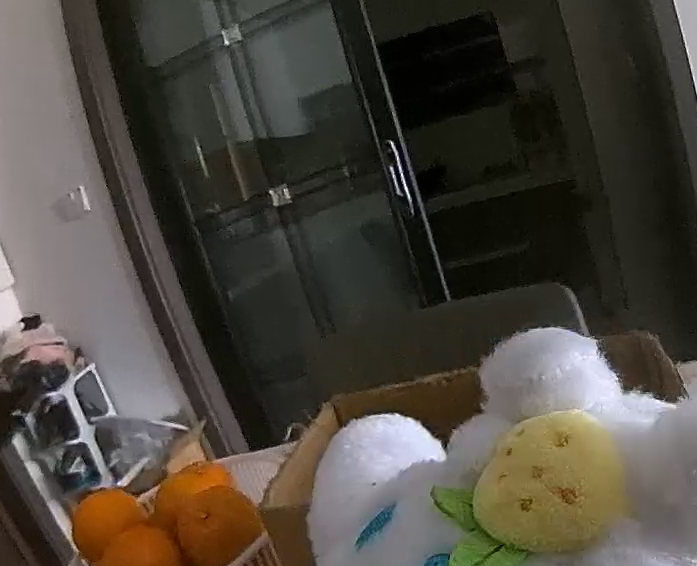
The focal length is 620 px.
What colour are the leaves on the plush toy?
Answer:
The leaves are green.
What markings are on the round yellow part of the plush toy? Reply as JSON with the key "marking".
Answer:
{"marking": "small brown spots"}
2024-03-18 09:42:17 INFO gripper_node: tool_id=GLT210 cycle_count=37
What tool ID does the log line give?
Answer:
The tool ID is GLT210.
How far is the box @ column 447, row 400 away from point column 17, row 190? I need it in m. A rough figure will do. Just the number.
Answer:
1.9
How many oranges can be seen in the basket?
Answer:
There are four oranges in view.
